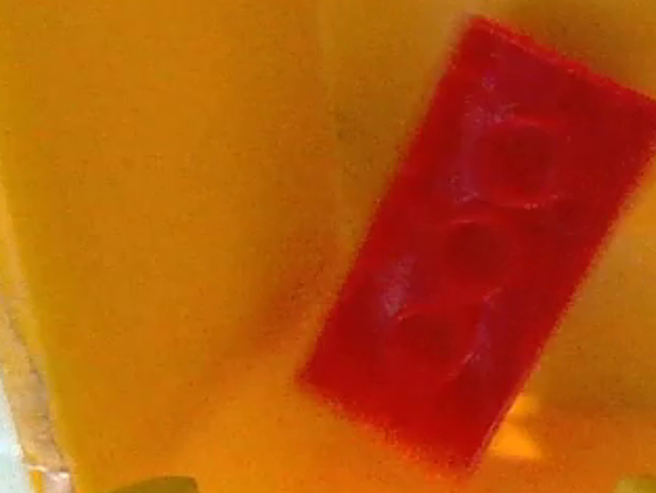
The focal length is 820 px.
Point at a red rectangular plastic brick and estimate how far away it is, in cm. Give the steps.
Pixel: (485, 242)
Opposite edges: (382, 198), (573, 294)
Size in pixels = sqrt((573 - 382)^2 + (294 - 198)^2) = 214 px
Physical size ≈ 2.9 cm
Distance = focal length * physical size / size in pixels = 820 * 2.9 / 214 = 11.1 cm
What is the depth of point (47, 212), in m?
0.091
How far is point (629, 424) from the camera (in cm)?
14.9
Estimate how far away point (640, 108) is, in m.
0.107
